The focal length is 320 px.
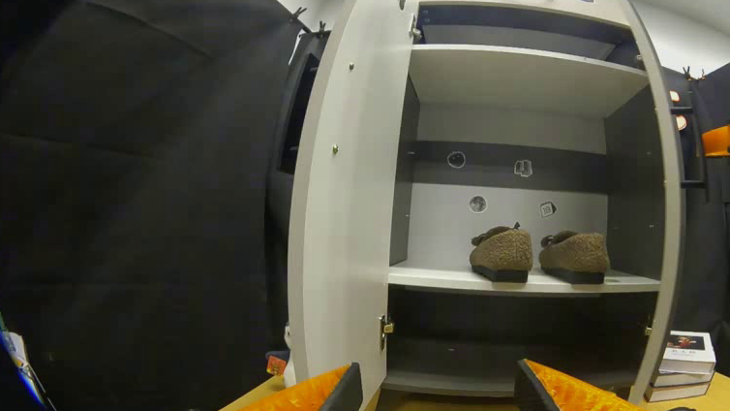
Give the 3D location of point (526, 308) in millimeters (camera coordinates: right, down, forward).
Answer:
(370, 276, 616)

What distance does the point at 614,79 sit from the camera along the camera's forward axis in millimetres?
403

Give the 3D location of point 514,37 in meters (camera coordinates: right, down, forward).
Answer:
(0.299, -0.445, 0.545)

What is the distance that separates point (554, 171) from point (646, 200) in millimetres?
250

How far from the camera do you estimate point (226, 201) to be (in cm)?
83.3

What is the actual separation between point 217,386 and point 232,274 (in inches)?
15.21

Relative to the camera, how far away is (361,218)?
0.346 m

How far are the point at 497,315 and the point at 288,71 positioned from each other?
45.39 inches

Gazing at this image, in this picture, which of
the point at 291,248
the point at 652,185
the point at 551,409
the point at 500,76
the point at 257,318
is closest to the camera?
the point at 551,409

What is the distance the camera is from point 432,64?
1.768 ft

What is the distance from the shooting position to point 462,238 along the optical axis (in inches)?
26.78

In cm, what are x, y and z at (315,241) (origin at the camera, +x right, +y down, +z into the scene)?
(-4.1, 3.2, 24.5)

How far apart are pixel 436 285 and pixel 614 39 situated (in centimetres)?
69.3

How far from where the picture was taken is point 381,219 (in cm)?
42.3

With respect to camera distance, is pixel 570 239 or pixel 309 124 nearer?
pixel 309 124

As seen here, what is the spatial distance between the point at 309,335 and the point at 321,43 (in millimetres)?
1234

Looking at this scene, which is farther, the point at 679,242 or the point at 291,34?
the point at 291,34

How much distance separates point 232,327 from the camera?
80.2cm

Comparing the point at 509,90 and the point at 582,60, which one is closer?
the point at 582,60

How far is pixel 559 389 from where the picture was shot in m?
0.088

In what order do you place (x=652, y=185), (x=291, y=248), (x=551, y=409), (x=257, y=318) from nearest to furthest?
(x=551, y=409)
(x=291, y=248)
(x=652, y=185)
(x=257, y=318)

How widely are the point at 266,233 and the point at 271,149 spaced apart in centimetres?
31.1

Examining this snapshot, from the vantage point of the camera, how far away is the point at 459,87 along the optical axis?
0.609m
